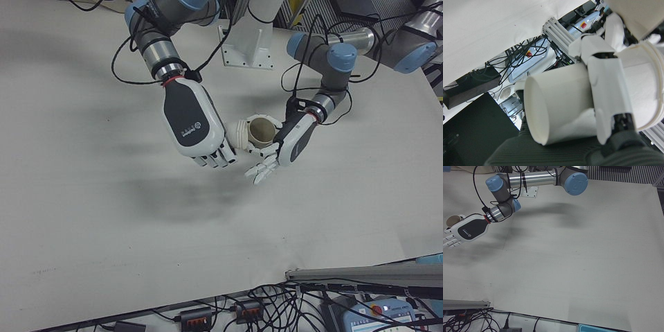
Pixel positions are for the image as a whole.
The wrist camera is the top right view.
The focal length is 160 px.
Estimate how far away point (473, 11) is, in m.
0.36
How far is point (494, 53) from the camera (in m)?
0.53
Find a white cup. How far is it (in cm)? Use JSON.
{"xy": [557, 103], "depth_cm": 8.7}
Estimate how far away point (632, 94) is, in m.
0.10
